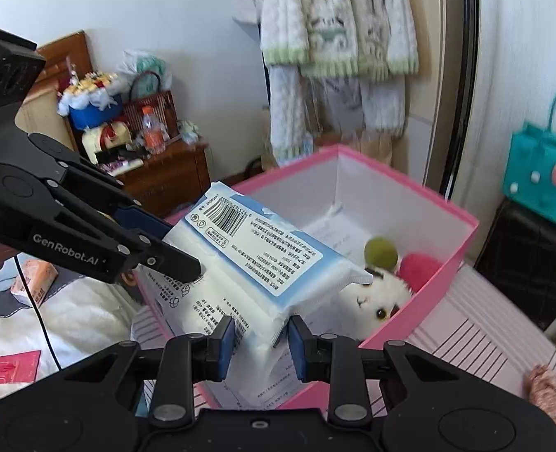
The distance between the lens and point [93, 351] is 51.6 centimetres.
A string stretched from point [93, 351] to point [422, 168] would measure 132.0 centimetres.
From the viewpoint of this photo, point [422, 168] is 120.7 centimetres away.
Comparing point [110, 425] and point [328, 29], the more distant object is point [328, 29].
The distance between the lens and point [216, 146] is 150.8 centimetres.
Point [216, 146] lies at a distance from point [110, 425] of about 155.5 centimetres.
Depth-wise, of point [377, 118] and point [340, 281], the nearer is point [340, 281].
